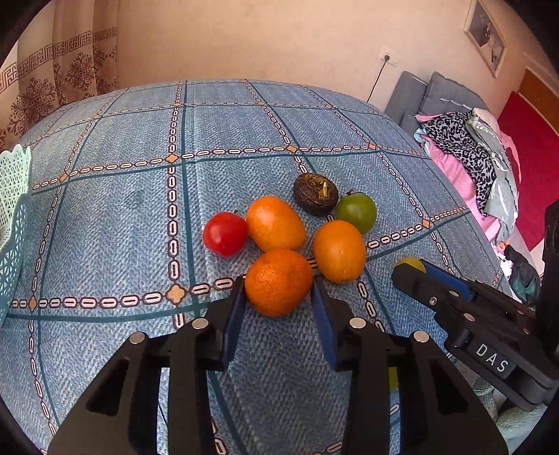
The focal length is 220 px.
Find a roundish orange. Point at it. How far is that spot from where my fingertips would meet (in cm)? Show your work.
Where the fingertips would meet: pixel (276, 285), depth ≈ 13.1 cm
Roundish orange: pixel (338, 245), depth ≈ 13.1 cm
Ahead = object depth − fingertip depth = 13.1 − 13.1 = 0.0 cm
Right of the fingertips ≈ 3.9 cm
Down from the fingertips ≈ -2.5 cm
Straight-line distance = √(ahead² + right² + down²) = √(0.0² + 3.9² + (-2.5)²) = 4.6 cm
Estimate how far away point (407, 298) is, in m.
0.152
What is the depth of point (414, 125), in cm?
111.0
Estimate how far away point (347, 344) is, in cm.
7.1
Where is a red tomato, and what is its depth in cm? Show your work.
Position in the image: (226, 231)
Opposite edges: (215, 253), (235, 214)
Size in pixels = √((235 − 215)² + (253 − 214)²) = 44 px
Physical size ≈ 2.7 cm
Distance from the camera = focal length × physical size ÷ size in pixels = 220 × 2.7 ÷ 44 = 13.5 cm
